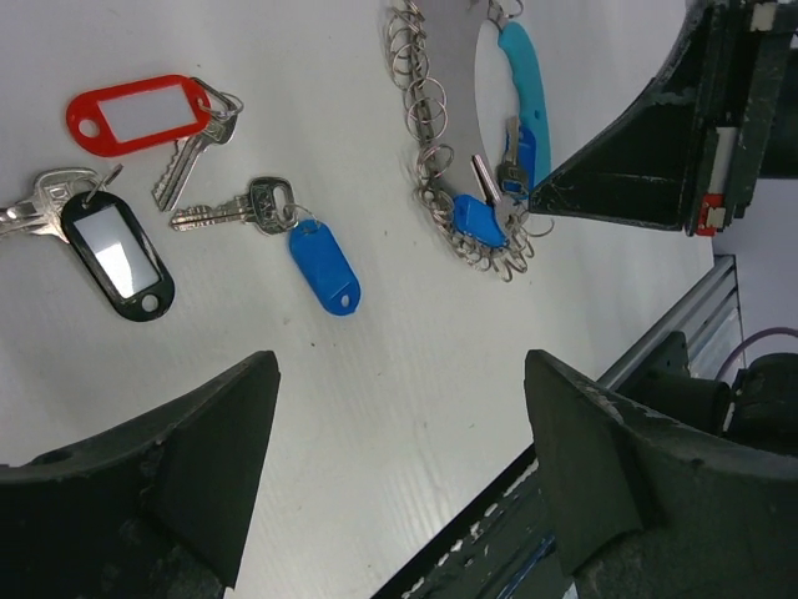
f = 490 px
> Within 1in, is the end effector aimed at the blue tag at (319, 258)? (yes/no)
No.
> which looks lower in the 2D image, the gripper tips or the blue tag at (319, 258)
The gripper tips.
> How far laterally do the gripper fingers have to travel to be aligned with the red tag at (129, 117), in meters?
Left 0.095m.
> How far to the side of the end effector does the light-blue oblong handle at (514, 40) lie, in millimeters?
Right 74mm.
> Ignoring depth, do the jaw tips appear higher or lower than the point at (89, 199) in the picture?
Lower.
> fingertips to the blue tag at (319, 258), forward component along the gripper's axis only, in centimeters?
7.4cm.
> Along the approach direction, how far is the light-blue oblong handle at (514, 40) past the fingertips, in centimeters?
24.6cm.
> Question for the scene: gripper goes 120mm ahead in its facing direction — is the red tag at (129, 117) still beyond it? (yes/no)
No.
